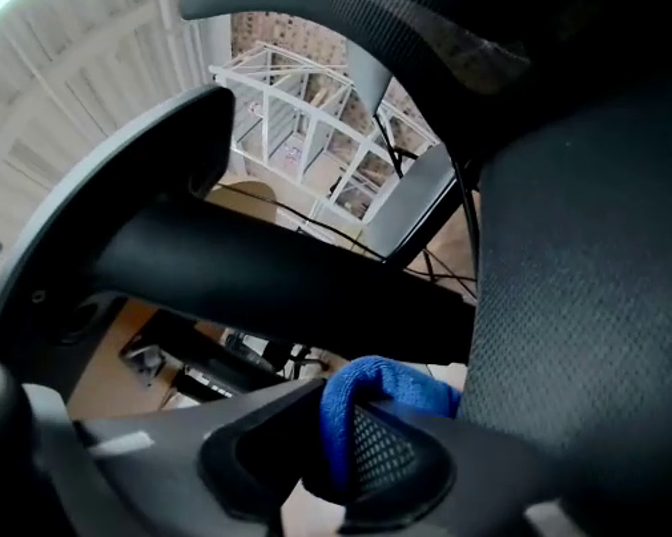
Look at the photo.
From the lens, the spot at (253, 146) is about 2732 mm away.
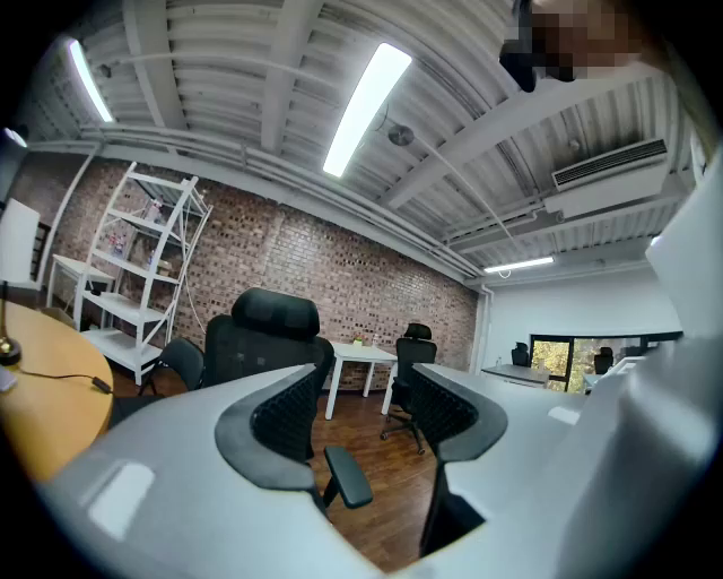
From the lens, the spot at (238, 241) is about 1723 mm away.
